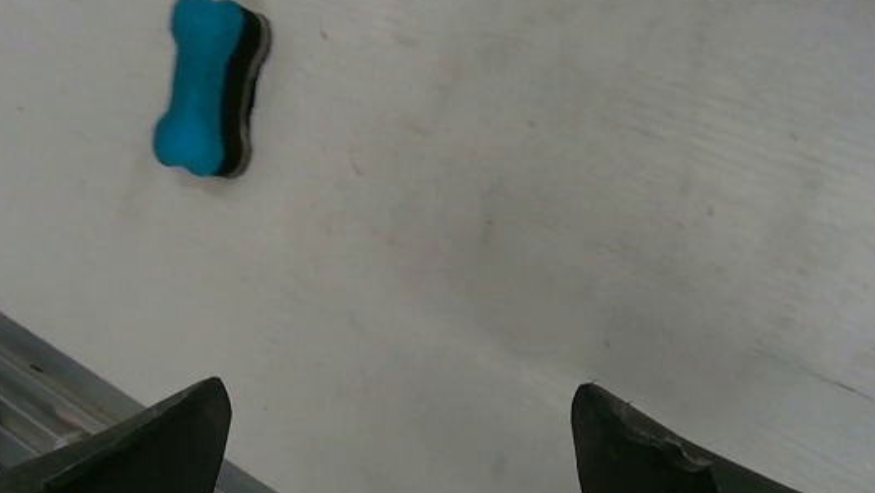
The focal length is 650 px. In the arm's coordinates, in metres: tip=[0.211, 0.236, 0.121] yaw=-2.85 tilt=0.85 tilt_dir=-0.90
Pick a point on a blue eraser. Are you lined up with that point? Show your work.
Blue eraser: at (221, 38)
Going straight down, the gripper lands at: (521, 339)
Gap right in the image ≈ -0.120 m
Gap up in the image ≈ 0.119 m
Image right, in the arm's axes = (cos(yaw), sin(yaw)) = (cos(-2.85), sin(-2.85)) = (-0.958, -0.287)
Image up, in the arm's axes = (-sin(yaw), cos(yaw)) = (0.287, -0.958)
Move = gap right × image right + gap up × image up = -0.120 × (-0.958, -0.287) + 0.119 × (0.287, -0.958) = (0.149, -0.080) m
New position = tip + move = (0.211, 0.236) + (0.149, -0.080) = (0.360, 0.156) m
Length of the move = √(0.149² + (-0.080)²) = 0.169 m
Lined up (within 0.02 m)? 0.169 ≥ 0.02, so no
